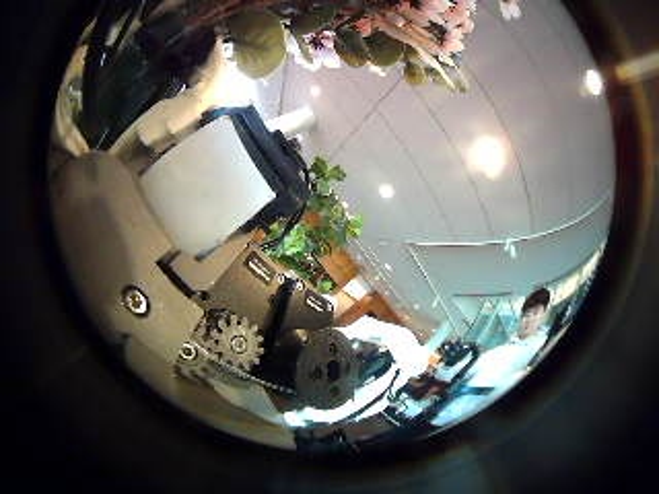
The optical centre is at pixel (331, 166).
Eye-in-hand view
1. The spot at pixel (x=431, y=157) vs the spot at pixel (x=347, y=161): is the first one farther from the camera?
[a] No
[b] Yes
[a]
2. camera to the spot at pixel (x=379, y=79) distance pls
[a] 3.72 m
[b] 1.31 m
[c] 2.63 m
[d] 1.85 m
[d]
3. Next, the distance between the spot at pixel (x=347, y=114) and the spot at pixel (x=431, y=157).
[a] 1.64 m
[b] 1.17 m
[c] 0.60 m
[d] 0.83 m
[a]
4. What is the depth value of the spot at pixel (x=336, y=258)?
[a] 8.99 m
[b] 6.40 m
[b]
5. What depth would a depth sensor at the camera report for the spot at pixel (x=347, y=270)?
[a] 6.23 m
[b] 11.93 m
[a]
